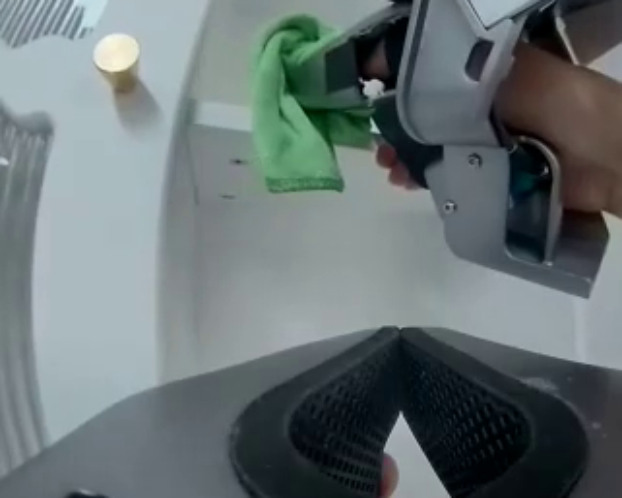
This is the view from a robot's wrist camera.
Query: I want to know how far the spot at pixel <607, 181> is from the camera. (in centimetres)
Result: ~8.3 centimetres.
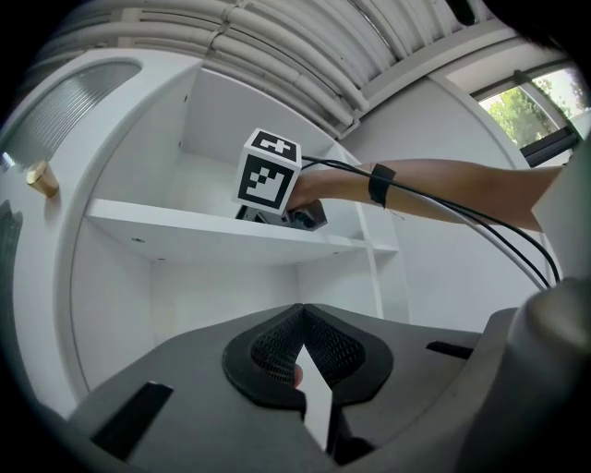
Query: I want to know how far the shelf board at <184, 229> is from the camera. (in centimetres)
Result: ~9.5 centimetres.
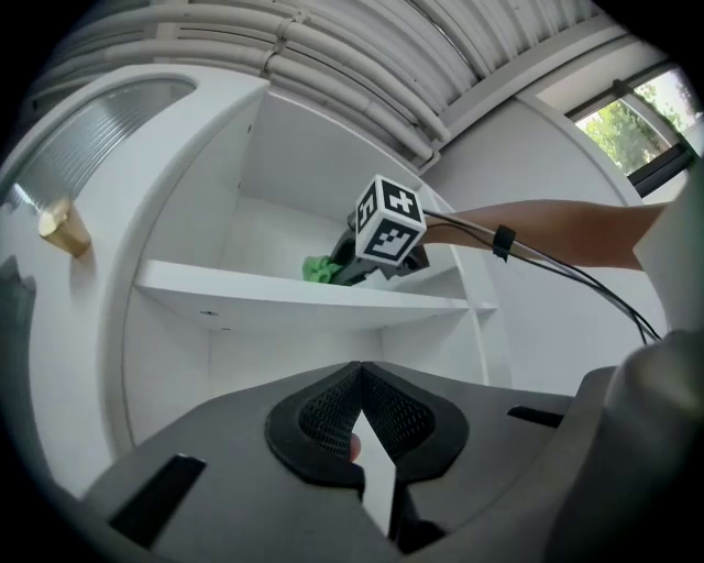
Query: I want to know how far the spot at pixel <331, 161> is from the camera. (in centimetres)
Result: ~30.1 centimetres.
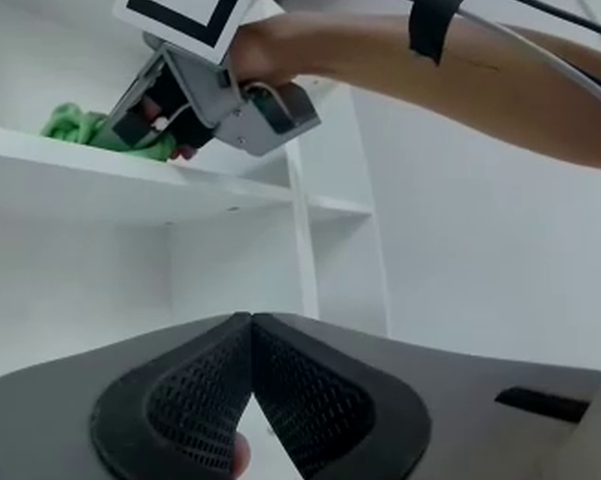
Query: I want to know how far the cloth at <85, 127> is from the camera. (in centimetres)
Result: ~15.2 centimetres.
